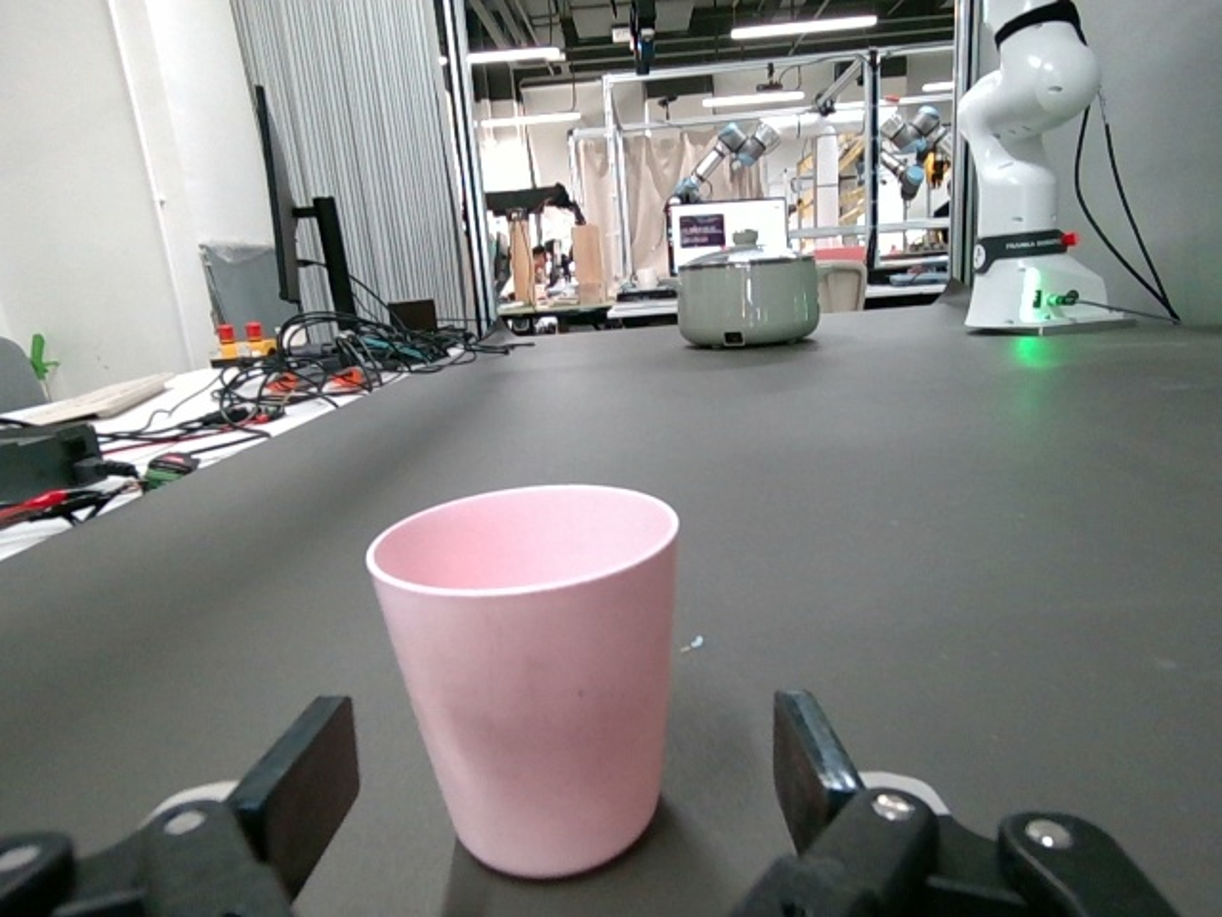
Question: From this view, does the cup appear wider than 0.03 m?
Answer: yes

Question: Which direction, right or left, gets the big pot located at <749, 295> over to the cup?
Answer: left

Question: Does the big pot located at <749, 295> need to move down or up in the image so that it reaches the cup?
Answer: down

